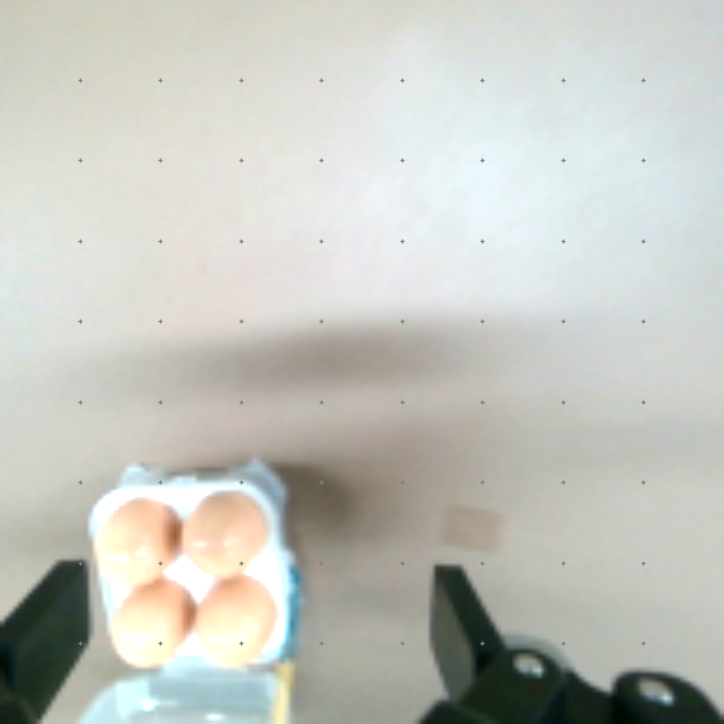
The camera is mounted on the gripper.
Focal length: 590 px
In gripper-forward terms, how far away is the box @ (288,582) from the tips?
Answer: Around 5.0in
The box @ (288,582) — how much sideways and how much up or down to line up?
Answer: Right 0.2in and down 2.6in
